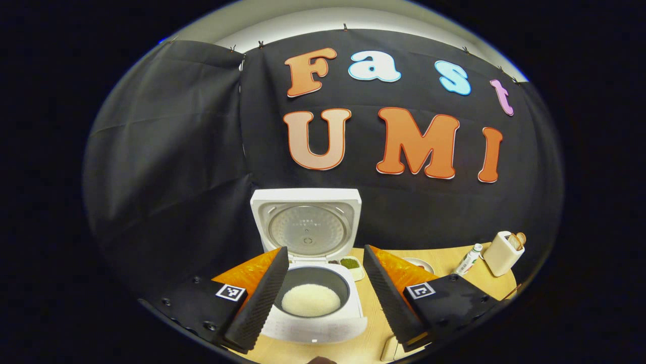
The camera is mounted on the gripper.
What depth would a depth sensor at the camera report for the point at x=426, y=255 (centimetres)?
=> Roughly 57.2 cm.
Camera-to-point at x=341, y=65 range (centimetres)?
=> I'd estimate 54.8 cm.
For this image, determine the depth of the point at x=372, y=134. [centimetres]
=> 60.3 cm, roughly.
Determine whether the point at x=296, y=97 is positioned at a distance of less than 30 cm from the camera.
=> No.
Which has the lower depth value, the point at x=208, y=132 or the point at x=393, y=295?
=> Closer: the point at x=393, y=295
